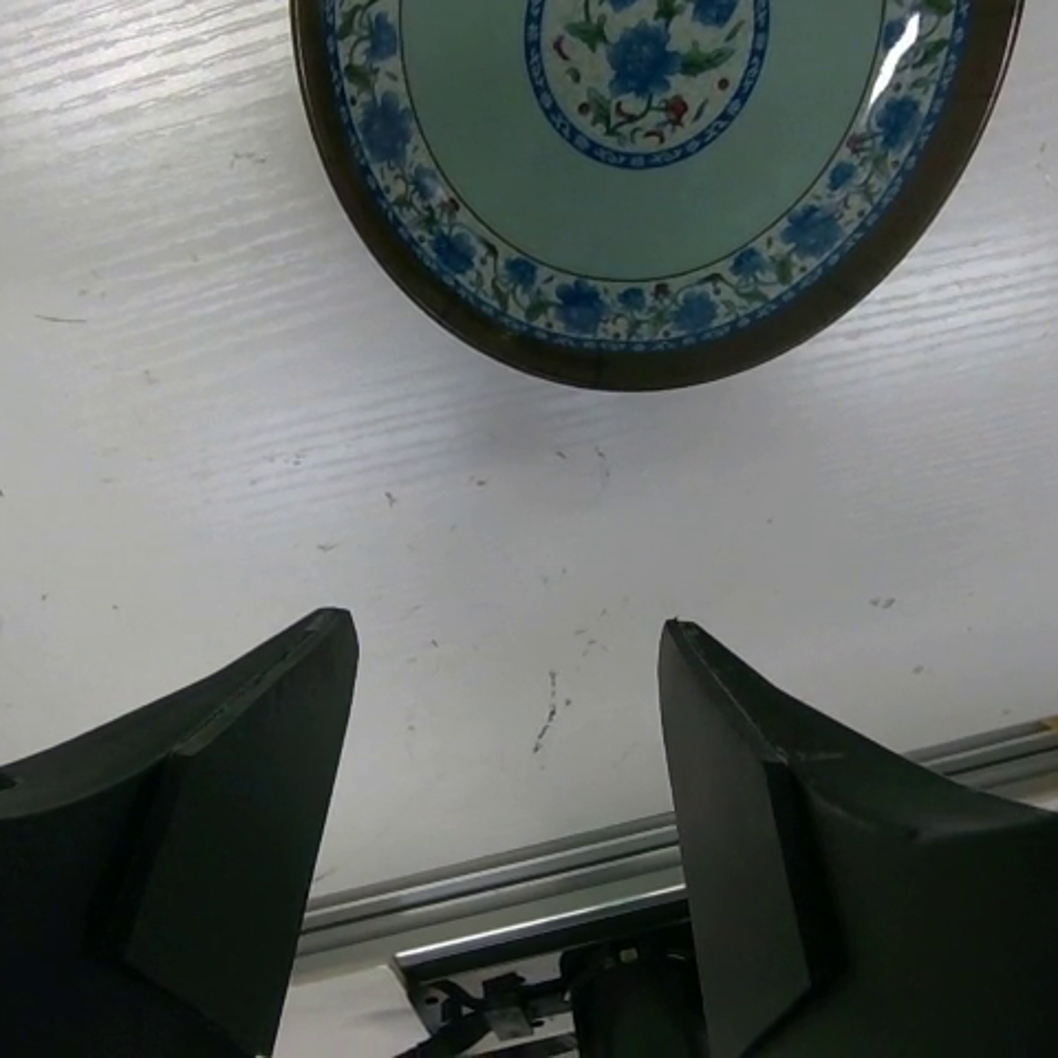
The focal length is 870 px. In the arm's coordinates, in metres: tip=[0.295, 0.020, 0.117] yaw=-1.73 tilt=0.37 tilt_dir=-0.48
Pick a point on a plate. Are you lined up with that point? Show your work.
Plate: pixel (627, 192)
Spot straight below the gripper: (470, 402)
Error right in the picture ≈ 0.037 m
Error up in the picture ≈ 0.058 m
Picture right, in the arm's axes = (cos(yaw), sin(yaw)) = (cos(-1.73), sin(-1.73)) = (-0.159, -0.987)
Picture up, in the arm's axes = (-sin(yaw), cos(yaw)) = (0.987, -0.159)
Move = error right * picture right + error up * picture up = 0.037 * (-0.159, -0.987) + 0.058 * (0.987, -0.159) = (0.051, -0.046) m
Goal = tip + move = (0.295, 0.020) + (0.051, -0.046) = (0.346, -0.026) m
Distance to move = sqrt(0.051^2 + (-0.046)^2) = 0.069 m
Lined up (within 0.02 m)? 0.069 >= 0.02, so no
